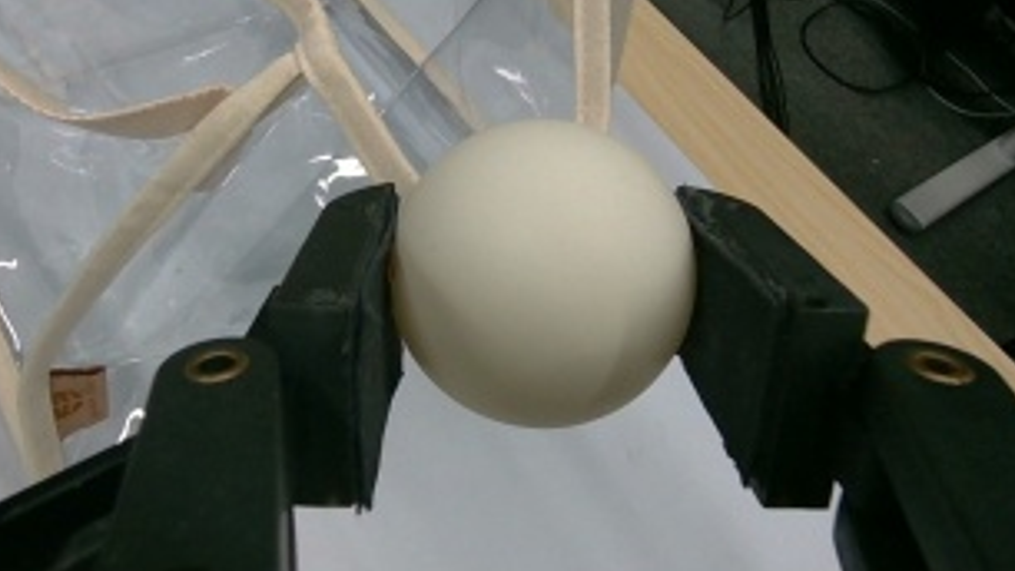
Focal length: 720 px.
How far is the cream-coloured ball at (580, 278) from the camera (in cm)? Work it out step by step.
Real size ≈ 3.5 cm
Endpoints: (397, 255), (690, 292)
Size in the image = √((690 - 397)² + (292 - 255)²) = 295 px
Distance = focal length × real size / size in the image = 720 × 3.5 / 295 = 8.5 cm
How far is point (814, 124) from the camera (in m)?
1.394
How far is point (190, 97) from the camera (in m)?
0.198
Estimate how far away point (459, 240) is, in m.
0.082
